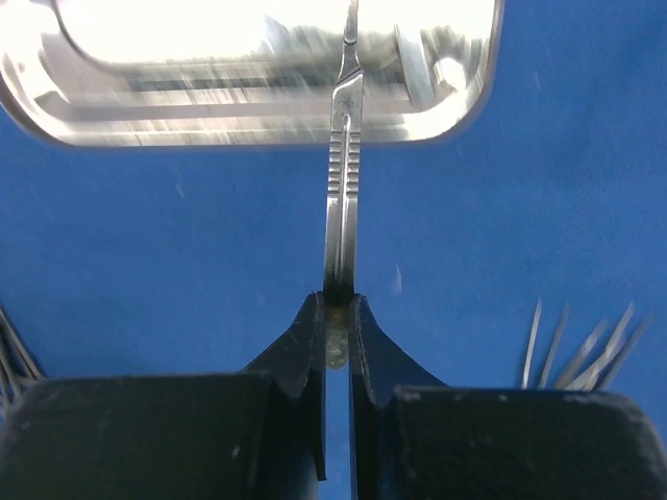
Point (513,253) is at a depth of 232mm.
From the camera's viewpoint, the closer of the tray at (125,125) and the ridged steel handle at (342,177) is the ridged steel handle.
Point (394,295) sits 250mm from the camera.
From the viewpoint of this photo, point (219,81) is 202mm away.
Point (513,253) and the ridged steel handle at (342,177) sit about 138mm from each other.
